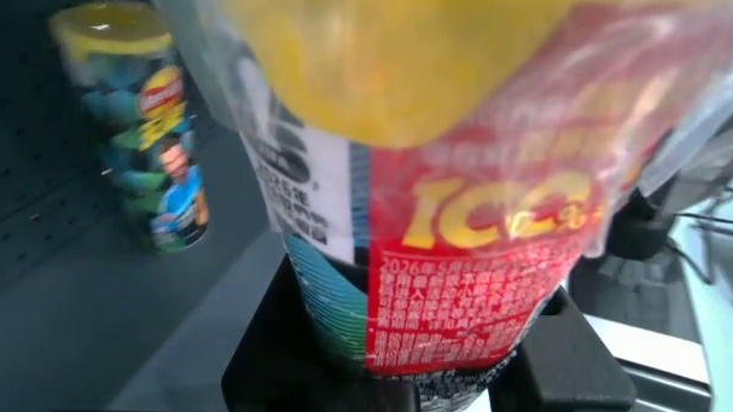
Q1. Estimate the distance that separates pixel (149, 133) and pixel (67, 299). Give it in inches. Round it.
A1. Approx. 6in

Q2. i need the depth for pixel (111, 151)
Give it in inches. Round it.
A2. Approx. 12in

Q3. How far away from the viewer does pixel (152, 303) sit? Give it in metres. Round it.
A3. Approx. 0.33m

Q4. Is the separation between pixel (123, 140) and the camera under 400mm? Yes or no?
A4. Yes

